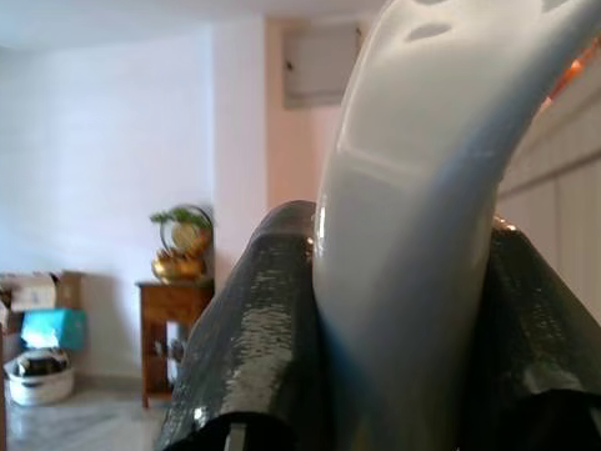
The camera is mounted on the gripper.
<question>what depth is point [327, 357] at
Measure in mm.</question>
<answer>63 mm from the camera.</answer>
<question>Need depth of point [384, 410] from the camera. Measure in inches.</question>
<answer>2.5 in, roughly.</answer>
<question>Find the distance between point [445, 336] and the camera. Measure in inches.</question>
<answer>About 2.4 in.</answer>
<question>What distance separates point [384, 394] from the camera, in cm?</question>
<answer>Close to 6.3 cm.</answer>
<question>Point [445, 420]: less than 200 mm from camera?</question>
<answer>yes</answer>
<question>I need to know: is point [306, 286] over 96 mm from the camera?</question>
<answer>no</answer>
